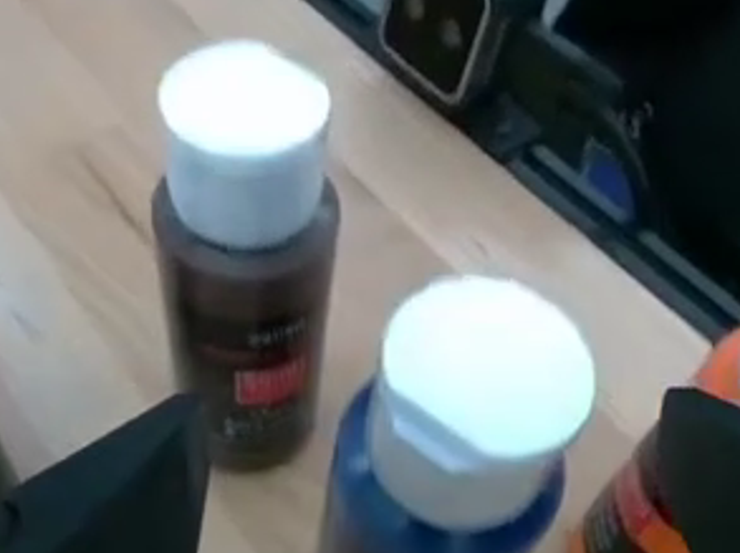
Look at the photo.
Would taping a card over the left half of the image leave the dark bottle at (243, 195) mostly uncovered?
no
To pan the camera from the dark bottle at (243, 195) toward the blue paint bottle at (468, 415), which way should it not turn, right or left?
left
